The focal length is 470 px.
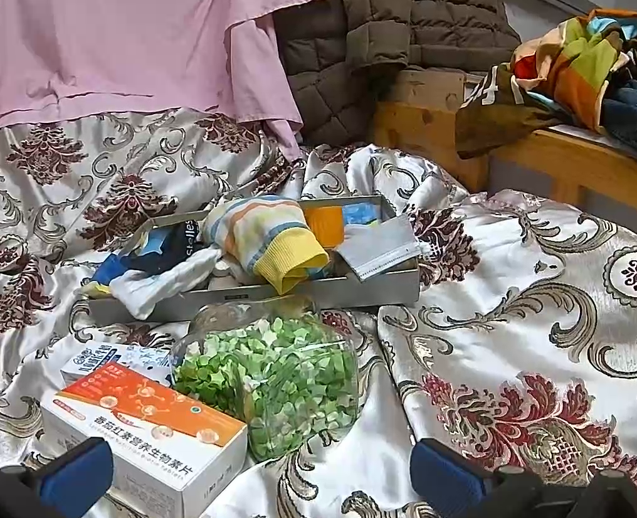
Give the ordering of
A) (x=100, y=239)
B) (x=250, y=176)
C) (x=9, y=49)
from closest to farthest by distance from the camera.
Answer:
(x=100, y=239), (x=250, y=176), (x=9, y=49)

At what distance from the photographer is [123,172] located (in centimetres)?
72.4

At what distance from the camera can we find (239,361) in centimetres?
33.5

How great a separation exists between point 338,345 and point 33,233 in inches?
20.79

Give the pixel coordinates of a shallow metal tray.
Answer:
(257,296)

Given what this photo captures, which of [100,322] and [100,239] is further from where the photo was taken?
[100,239]

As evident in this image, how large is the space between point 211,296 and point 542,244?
33.4 cm

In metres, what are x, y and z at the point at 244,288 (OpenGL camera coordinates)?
(-0.071, -0.028, -0.445)

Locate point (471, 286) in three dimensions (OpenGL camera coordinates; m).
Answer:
(0.164, -0.026, -0.482)

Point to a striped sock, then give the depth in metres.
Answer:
(263, 246), 0.431 metres

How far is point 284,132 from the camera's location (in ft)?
3.07

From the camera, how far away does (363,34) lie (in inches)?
32.24

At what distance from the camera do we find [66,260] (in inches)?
24.65

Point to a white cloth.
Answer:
[157, 283]

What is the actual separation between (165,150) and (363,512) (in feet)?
2.30

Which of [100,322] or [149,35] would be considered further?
[149,35]

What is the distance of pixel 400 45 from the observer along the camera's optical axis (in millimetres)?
793

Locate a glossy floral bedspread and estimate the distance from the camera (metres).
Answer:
(539, 333), 0.396 metres

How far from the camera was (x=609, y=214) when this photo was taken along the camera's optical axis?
19.26 inches

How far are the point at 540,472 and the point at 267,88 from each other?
868mm

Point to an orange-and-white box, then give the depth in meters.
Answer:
[144, 440], 0.255 meters

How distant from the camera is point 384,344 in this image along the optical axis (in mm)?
403
